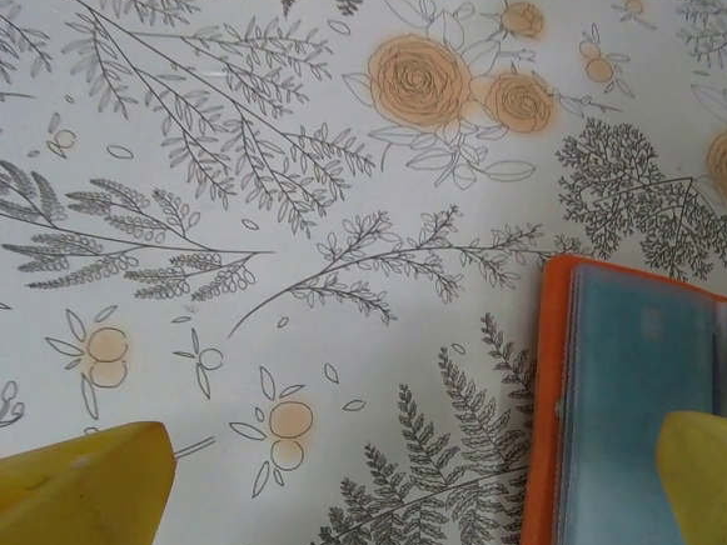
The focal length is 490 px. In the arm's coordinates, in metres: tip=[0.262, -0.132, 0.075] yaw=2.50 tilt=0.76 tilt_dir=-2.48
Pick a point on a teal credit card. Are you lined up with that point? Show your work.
Teal credit card: pixel (641, 340)
Where the gripper would land, going straight down: (364, 426)
Gap right in the picture ≈ 0.089 m
Gap up in the picture ≈ 0.026 m
Picture right, in the arm's axes = (cos(yaw), sin(yaw)) = (cos(2.50), sin(2.50)) = (-0.801, 0.598)
Picture up, in the arm's axes = (-sin(yaw), cos(yaw)) = (-0.598, -0.801)
Move = gap right × picture right + gap up × picture up = 0.089 × (-0.801, 0.598) + 0.026 × (-0.598, -0.801) = (-0.087, 0.032) m
New position = tip + move = (0.262, -0.132) + (-0.087, 0.032) = (0.175, -0.100) m
Length of the move = √((-0.087)² + 0.032²) = 0.093 m
Lined up (within 0.02 m)? 0.093 ≥ 0.02, so no
